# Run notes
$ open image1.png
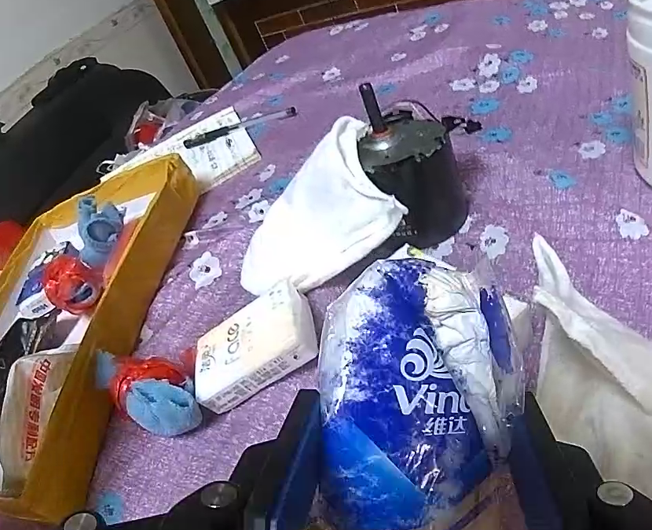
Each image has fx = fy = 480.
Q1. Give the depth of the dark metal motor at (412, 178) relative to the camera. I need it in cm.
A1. About 23.8 cm.

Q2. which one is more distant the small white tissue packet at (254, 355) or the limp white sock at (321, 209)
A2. The limp white sock.

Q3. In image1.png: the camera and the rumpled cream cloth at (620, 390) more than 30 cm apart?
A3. no

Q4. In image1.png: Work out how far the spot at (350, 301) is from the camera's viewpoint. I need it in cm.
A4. It's roughly 11.8 cm from the lens.

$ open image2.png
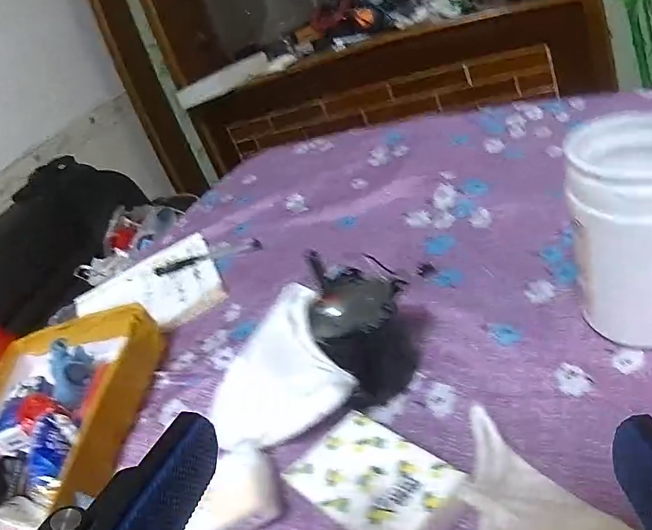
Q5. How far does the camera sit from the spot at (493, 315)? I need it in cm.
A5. 29.2 cm or so.

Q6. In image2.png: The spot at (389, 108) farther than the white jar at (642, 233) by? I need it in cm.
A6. Roughly 99.9 cm farther from the camera.

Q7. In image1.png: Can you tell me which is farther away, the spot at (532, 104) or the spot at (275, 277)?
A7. The spot at (532, 104).

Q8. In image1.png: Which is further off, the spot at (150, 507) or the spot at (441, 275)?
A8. Looks like the spot at (150, 507).

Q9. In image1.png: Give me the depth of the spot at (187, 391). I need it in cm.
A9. 22.7 cm.

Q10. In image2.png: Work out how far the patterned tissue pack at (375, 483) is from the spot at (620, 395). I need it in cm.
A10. I get 13.0 cm.

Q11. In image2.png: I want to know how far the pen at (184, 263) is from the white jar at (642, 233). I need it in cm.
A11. Just about 47.6 cm.

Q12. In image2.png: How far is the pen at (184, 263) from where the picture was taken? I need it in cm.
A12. Roughly 54.7 cm.

